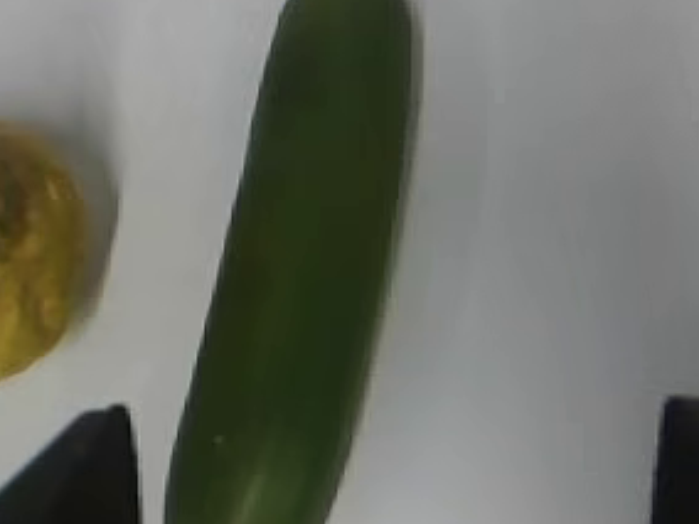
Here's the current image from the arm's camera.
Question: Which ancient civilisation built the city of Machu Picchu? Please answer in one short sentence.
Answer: Machu Picchu was built by the Inca civilisation in the fifteenth century.

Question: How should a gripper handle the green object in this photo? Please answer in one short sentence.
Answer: It should grasp the object across its narrower dimension near the middle, using gentle pressure to avoid bruising it.

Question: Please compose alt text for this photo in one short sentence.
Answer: A dark green, cucumber-like vegetable lies on a pale surface, with a yellow object partly visible at the left.

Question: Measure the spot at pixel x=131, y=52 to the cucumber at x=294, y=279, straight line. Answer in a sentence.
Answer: From the spot at pixel x=131, y=52 to the cucumber at x=294, y=279 it is 101 millimetres.

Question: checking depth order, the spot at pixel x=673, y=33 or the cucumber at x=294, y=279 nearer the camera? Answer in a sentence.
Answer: Out of the spot at pixel x=673, y=33 and the cucumber at x=294, y=279, closest to the camera is the cucumber at x=294, y=279.

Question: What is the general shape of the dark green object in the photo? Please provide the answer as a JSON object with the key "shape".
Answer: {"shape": "elongated cylinder"}

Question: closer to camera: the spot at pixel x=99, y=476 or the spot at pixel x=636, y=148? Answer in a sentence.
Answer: Of the spot at pixel x=99, y=476 and the spot at pixel x=636, y=148, the camera is closer to the spot at pixel x=99, y=476.

